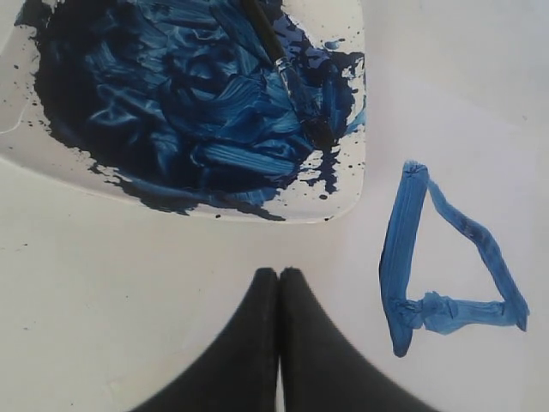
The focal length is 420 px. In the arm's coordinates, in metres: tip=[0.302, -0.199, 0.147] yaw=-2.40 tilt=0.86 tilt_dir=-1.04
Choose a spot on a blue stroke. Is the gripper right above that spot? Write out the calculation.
Blue stroke: pixel (443, 313)
Spot straight below the gripper: (217, 352)
Gap right in the image ~ 0.147 m
Gap up in the image ~ 0.029 m
Image right, in the arm's axes = (cos(yaw), sin(yaw)) = (cos(-2.40), sin(-2.40)) = (-0.737, -0.675)
Image up, in the arm's axes = (-sin(yaw), cos(yaw)) = (0.675, -0.737)
Move = gap right * image right + gap up * image up = 0.147 * (-0.737, -0.675) + 0.029 * (0.675, -0.737) = (-0.089, -0.121) m
Goal = tip + move = (0.302, -0.199) + (-0.089, -0.121) = (0.213, -0.320) m
Distance to move = sqrt((-0.089)**2 + (-0.121)**2) = 0.150 m
Lined up (within 0.02 m)? 0.150 >= 0.02, so no
